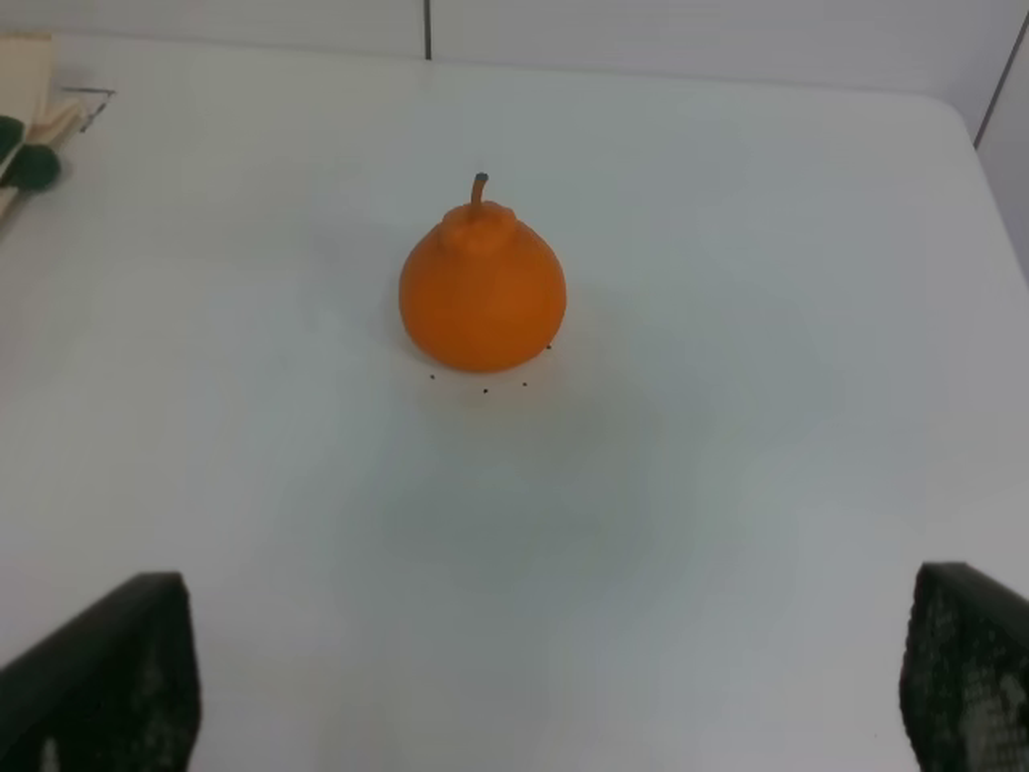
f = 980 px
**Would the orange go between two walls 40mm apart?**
no

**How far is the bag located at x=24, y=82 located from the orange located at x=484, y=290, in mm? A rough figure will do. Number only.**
356

